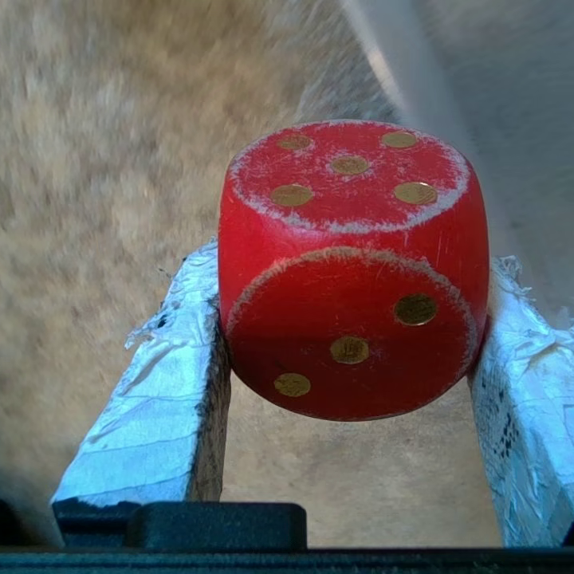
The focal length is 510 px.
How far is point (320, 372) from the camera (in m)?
0.104
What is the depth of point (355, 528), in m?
0.322
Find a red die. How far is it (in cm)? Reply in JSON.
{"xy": [355, 233], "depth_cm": 8.4}
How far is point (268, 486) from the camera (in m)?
0.320
